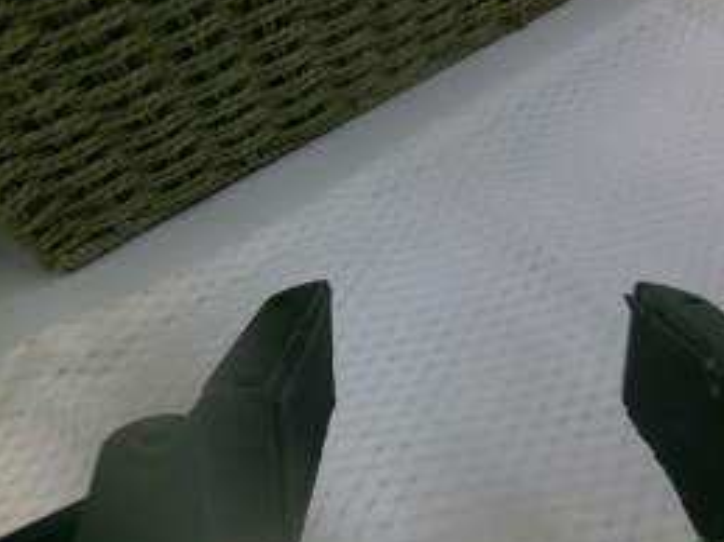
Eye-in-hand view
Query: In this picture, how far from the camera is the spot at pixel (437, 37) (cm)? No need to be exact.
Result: 28
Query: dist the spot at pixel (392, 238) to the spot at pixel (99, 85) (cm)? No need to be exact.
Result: 11
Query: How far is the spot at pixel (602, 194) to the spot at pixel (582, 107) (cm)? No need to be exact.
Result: 5
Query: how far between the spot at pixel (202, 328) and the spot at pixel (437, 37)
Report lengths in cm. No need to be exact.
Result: 17
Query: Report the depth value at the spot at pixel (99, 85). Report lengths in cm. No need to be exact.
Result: 21
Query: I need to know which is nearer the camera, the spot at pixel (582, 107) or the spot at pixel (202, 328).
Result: spot at pixel (202, 328)
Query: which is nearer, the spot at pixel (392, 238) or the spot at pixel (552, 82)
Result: spot at pixel (392, 238)
